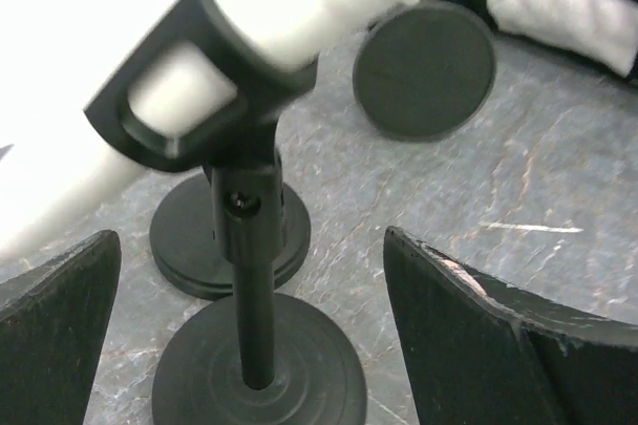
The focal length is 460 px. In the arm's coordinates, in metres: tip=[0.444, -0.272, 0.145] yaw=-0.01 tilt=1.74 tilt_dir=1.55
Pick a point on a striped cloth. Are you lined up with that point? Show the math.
Striped cloth: pixel (597, 0)
Spot straight below the gripper: (250, 239)
Gap right in the image ≈ 0.306 m
Gap up in the image ≈ 0.304 m
Image right, in the arm's axes = (cos(yaw), sin(yaw)) = (cos(-0.01), sin(-0.01)) = (1.000, -0.010)
Image up, in the arm's axes = (-sin(yaw), cos(yaw)) = (0.010, 1.000)
Move = gap right · image right + gap up · image up = 0.306 · (1.000, -0.010) + 0.304 · (0.010, 1.000) = (0.309, 0.301) m
New position = tip + move = (0.444, -0.272) + (0.309, 0.301) = (0.753, 0.029) m
Length of the move = √(0.309² + 0.301²) = 0.431 m
Lined up (within 0.02 m)? 0.431 ≥ 0.02, so no
